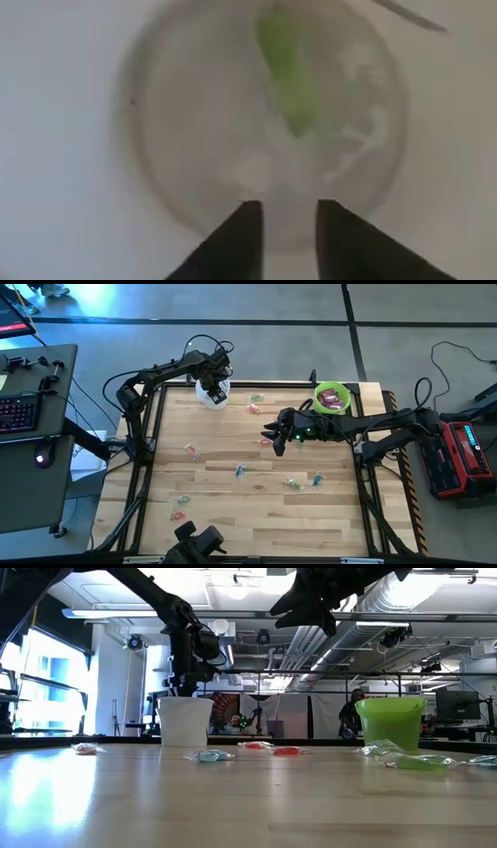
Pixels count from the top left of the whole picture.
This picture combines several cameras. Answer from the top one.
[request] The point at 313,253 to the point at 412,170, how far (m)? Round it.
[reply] Straight line: 0.05 m.
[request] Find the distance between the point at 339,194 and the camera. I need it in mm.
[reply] Roughly 186 mm.
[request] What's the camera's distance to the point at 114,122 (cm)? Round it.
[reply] Around 17 cm.
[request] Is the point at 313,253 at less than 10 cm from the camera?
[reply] No
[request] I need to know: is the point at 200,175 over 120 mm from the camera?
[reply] Yes
